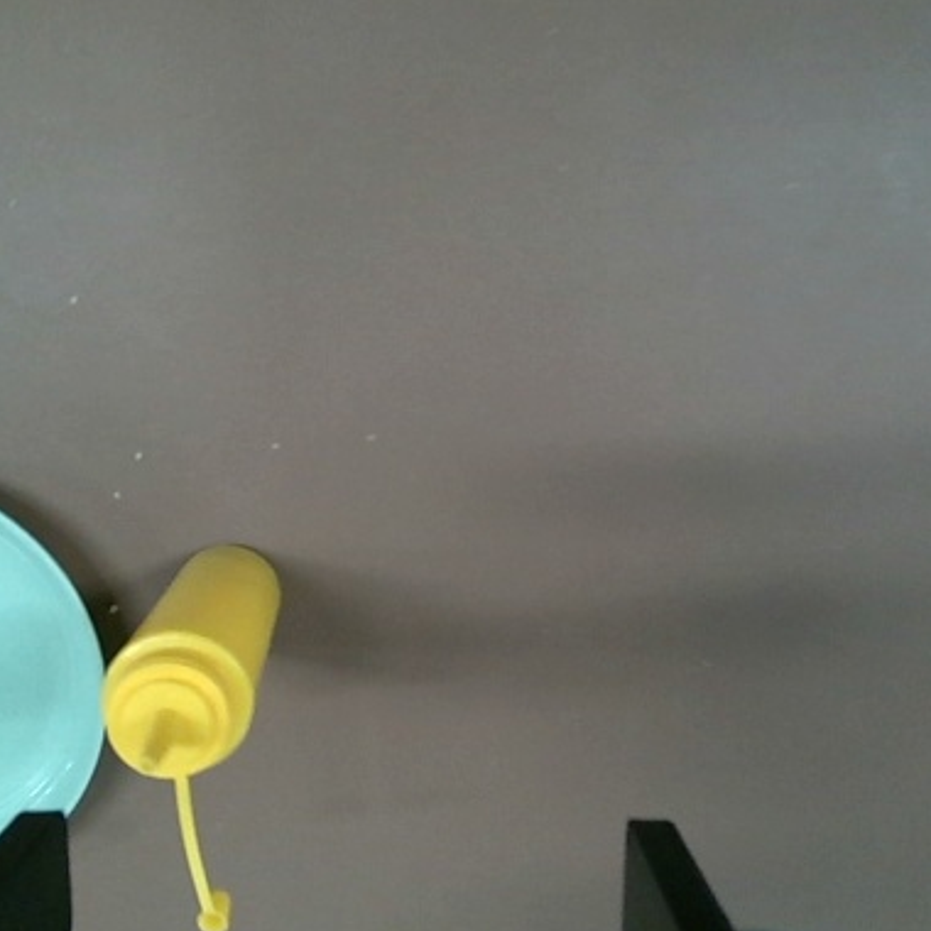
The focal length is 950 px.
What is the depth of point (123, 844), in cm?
45.5
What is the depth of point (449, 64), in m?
0.401
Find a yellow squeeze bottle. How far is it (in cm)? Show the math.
Position in the image: (184, 674)
Opposite edges: (106, 722), (239, 743)
Apparent span = √((239 − 106)² + (743 − 722)²) = 135 px
True span ≈ 4.1 cm
Distance = focal length × true span ÷ apparent span = 950 × 4.1 ÷ 135 = 28.9 cm
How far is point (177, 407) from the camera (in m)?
0.419
